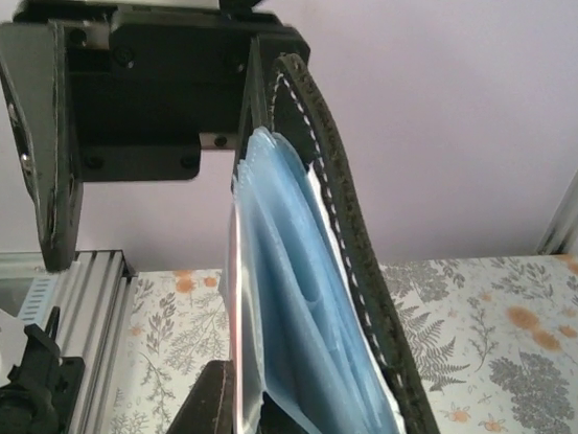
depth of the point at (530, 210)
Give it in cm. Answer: about 75.9 centimetres
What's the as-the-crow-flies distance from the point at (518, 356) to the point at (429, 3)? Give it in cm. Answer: about 45.2 centimetres
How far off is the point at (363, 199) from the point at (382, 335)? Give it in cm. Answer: about 64.4 centimetres
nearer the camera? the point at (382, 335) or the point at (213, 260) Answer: the point at (382, 335)
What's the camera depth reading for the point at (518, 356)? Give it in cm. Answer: about 61.1 centimetres
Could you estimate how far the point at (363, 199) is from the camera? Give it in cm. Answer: about 70.6 centimetres
